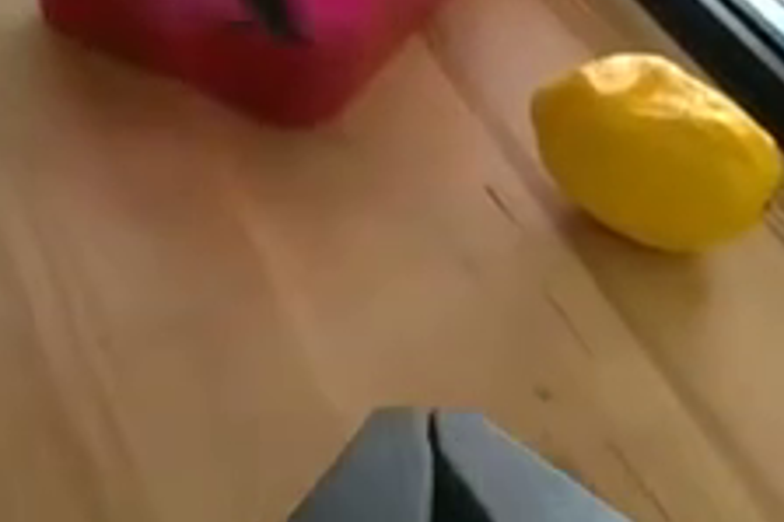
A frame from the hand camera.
Quick one: is the lemon near x=659, y=155 under 0.06 m wide?
a) No
b) Yes
b) Yes
How long is the lemon near x=659, y=155 from one end to the other?
a) 0.133 m
b) 0.068 m
b) 0.068 m
